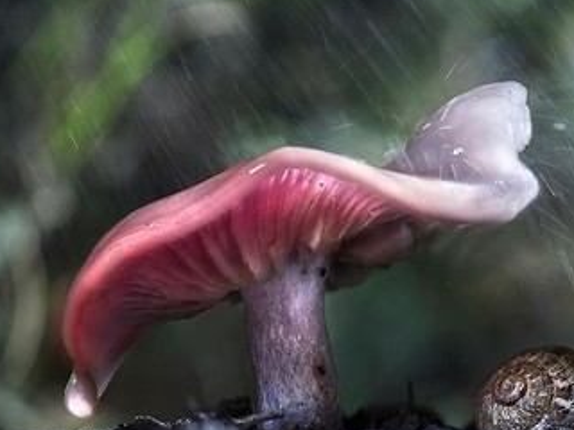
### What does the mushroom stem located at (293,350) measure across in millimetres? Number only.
15

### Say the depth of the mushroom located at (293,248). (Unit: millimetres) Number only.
306

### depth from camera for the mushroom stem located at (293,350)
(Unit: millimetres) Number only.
313

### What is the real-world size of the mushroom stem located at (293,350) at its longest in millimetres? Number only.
30

